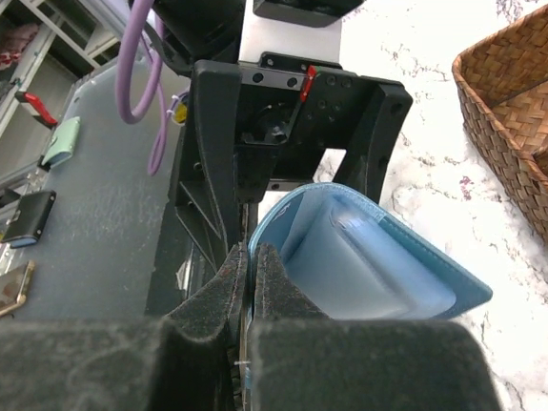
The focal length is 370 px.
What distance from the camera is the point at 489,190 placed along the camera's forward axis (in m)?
0.30

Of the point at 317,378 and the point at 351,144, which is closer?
the point at 317,378

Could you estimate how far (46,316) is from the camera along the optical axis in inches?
20.96

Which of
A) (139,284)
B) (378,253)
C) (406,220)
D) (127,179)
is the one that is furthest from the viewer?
(127,179)

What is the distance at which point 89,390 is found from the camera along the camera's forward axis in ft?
0.10

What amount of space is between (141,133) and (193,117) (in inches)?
20.15

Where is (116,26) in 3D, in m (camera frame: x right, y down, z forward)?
(-0.329, -0.375, 0.773)

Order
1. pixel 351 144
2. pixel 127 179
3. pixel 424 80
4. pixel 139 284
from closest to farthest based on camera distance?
1. pixel 351 144
2. pixel 424 80
3. pixel 139 284
4. pixel 127 179

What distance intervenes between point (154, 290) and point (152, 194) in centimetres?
16.0

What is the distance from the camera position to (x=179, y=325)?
7.2 cm

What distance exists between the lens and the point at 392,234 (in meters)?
0.16

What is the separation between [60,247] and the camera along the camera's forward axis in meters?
0.61

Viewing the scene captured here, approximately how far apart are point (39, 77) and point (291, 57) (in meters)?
2.90

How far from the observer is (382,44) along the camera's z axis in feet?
1.49

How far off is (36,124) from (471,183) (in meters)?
2.65

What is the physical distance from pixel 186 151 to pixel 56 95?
2941 millimetres

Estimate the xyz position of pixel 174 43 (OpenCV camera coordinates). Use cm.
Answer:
(-6.9, -11.2, 25.7)

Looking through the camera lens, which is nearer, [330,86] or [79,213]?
[330,86]

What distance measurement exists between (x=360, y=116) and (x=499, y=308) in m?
0.17

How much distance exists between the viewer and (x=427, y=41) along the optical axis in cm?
41.6

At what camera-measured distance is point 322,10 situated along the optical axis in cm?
17.5

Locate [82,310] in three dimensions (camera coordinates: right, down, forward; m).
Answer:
(-0.257, 0.141, 0.496)

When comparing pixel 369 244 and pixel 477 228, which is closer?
pixel 369 244
